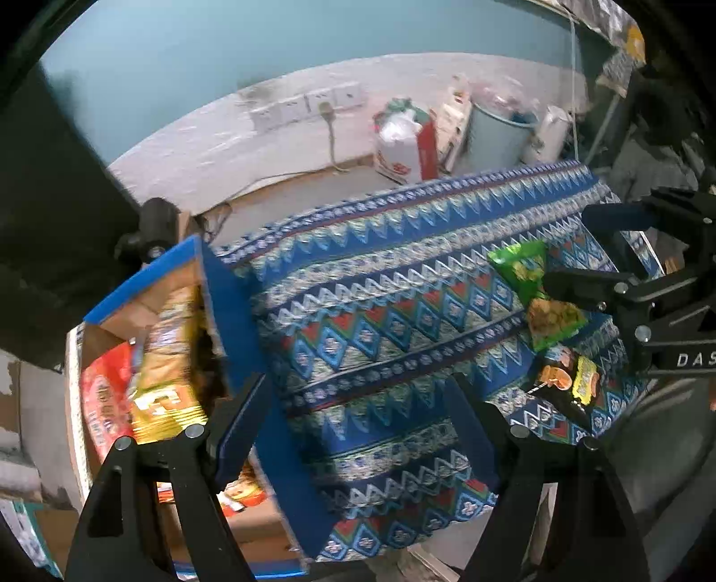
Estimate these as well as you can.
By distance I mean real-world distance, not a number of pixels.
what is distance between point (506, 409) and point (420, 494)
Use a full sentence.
The segment joining point (506, 409) and point (420, 494) has a length of 12.2cm.
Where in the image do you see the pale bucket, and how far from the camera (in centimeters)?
(501, 134), 64.6cm
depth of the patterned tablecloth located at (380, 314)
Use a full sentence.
The range from the camera to the patterned tablecloth located at (380, 314) is 29.0cm.
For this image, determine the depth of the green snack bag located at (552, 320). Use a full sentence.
The range from the camera to the green snack bag located at (552, 320) is 24.0cm.
